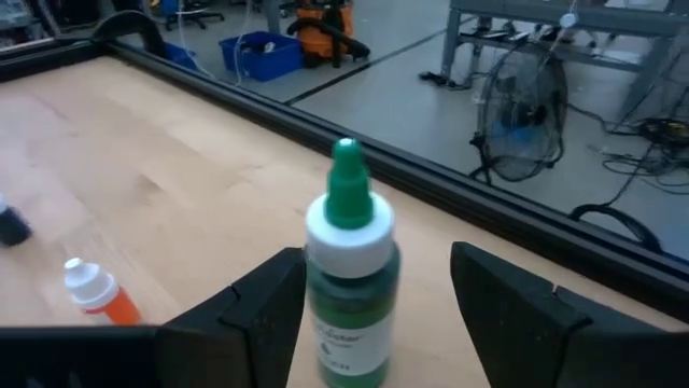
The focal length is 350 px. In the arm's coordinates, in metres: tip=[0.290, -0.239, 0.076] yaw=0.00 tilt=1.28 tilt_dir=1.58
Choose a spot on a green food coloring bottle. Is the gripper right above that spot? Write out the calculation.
Green food coloring bottle: pixel (347, 290)
Going straight down, the gripper lands at: (381, 256)
Error right in the image ~ -0.011 m
Error up in the image ~ -0.005 m
Image right, in the arm's axes = (cos(yaw), sin(yaw)) = (cos(0.00), sin(0.00)) = (1.000, 0.000)
Image up, in the arm's axes = (-sin(yaw), cos(yaw)) = (0.000, 1.000)
Move = error right * image right + error up * image up = -0.011 * (1.000, 0.000) + (-0.005) * (0.000, 1.000) = (-0.011, -0.005) m
New position = tip + move = (0.290, -0.239) + (-0.011, -0.005) = (0.279, -0.244) m
Length of the move = sqrt((-0.011)**2 + (-0.005)**2) = 0.012 m
Lined up (within 0.02 m)? 0.012 < 0.02, so yes
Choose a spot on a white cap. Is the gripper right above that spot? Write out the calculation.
White cap: pixel (98, 293)
Going straight down, the gripper lands at: (381, 256)
Error right in the image ~ -0.131 m
Error up in the image ~ 0.027 m (measured in the arm's xy plane; from this camera angle, the point appears below the landing spot)
Image right, in the arm's axes = (cos(yaw), sin(yaw)) = (cos(0.00), sin(0.00)) = (1.000, 0.000)
Image up, in the arm's axes = (-sin(yaw), cos(yaw)) = (0.000, 1.000)
Move = error right * image right + error up * image up = -0.131 * (1.000, 0.000) + 0.027 * (0.000, 1.000) = (-0.131, 0.027) m
New position = tip + move = (0.290, -0.239) + (-0.131, 0.027) = (0.159, -0.212) m
Length of the move = sqrt((-0.131)**2 + 0.027**2) = 0.134 m
Lined up (within 0.02 m)? 0.134 >= 0.02, so no
